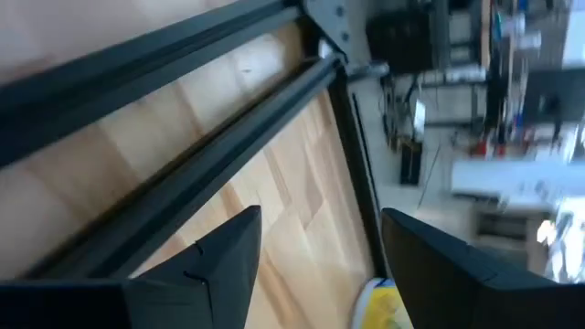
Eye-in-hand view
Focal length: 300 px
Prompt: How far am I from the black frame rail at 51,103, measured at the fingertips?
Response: about 0.098 meters

